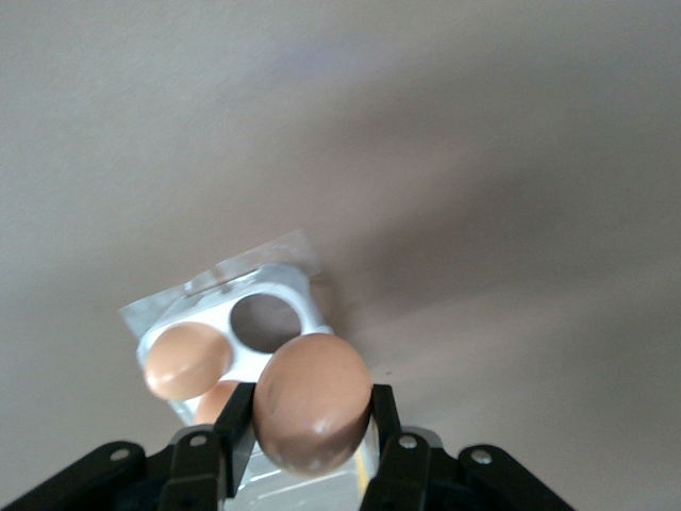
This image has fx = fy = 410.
Prompt: Please tell me the depth of the smooth brown egg near (x=311, y=402) as seen from the camera.
Response: 5.4 inches

Prompt: how far away is the surface at (x=104, y=261) from the camera in this shot
Response: 9.9 inches

Prompt: Could you estimate how far the surface at (x=310, y=233) is from the camera?
Response: 9.6 inches

Prompt: How much distance lies between the surface at (x=405, y=242) and the surface at (x=175, y=487), point to point?
Response: 7.1 inches

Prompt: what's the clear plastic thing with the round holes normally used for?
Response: it's normally used to hold eggs and keep them from breaking.

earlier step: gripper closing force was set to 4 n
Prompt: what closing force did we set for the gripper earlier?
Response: the closing force was set to 4 n.

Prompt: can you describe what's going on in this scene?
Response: a black two-fingered gripper is holding a brown egg above a clear and white plastic carton. there are more brown eggs sitting in the carton, and one round slot looks empty. the surface around it is plain and greyish, with soft shadows.

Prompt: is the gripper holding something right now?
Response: yes, it's got an egg between its fingers.

